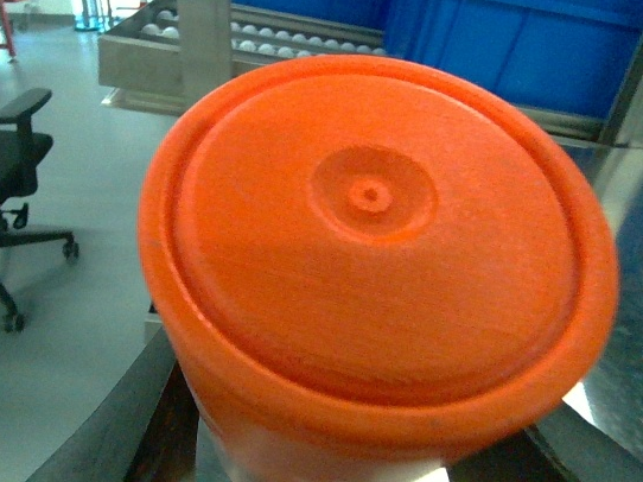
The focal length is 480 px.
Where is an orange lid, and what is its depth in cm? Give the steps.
Position in the image: (370, 246)
Opposite edges: (291, 61), (465, 456)
Span in pixels = √((465 − 291)² + (456 − 61)²) = 432 px
Physical span ≈ 5.6 cm
Depth = focal length × physical span / span in pixels = 480 × 5.6 / 432 = 6.2 cm
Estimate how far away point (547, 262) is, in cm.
6.0
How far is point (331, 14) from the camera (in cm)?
113.9
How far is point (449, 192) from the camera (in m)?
0.062
